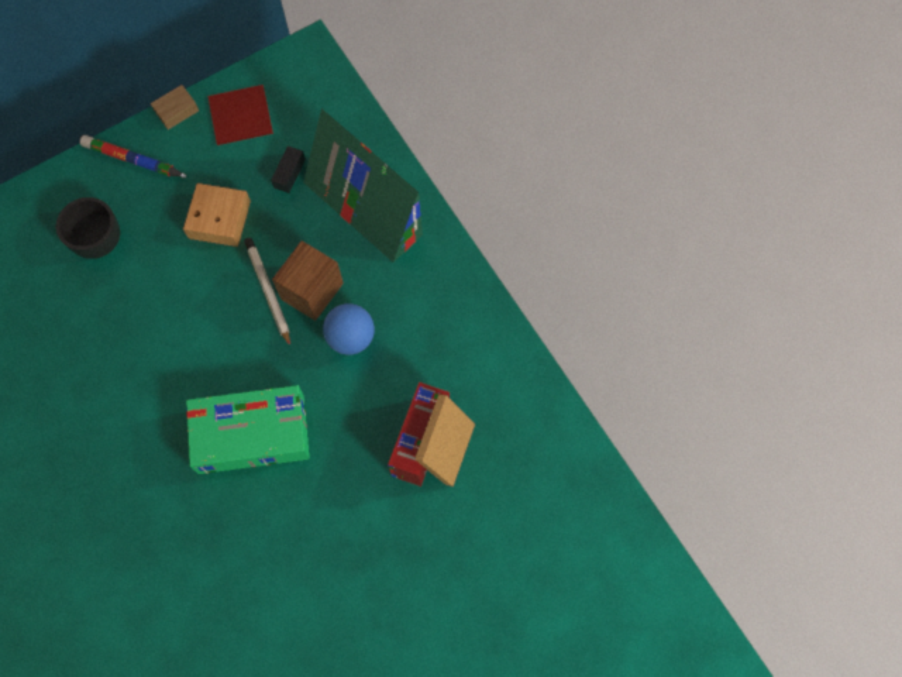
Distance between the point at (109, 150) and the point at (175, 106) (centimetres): 9.6 cm
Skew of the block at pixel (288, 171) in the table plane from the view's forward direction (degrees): 23 degrees
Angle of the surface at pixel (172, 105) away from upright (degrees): 89 degrees
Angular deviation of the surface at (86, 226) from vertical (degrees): 89 degrees
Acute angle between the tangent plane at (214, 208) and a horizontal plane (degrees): 0 degrees
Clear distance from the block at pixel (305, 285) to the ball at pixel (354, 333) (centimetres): 1.8 cm
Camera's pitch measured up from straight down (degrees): 20 degrees
